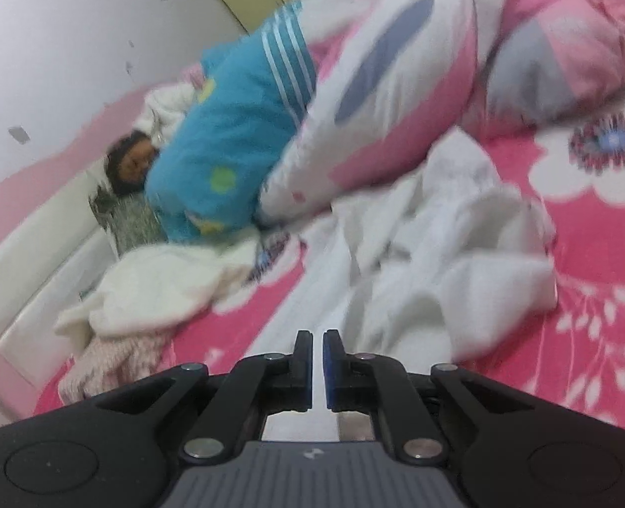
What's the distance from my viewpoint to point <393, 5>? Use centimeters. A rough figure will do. ~49 centimeters
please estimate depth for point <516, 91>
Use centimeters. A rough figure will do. ~42 centimeters
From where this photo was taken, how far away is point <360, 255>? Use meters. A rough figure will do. ~0.41 meters
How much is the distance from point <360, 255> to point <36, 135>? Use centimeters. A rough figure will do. ~133 centimeters
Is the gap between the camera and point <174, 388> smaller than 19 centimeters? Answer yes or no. yes
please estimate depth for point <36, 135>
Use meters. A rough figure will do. ~1.06 meters
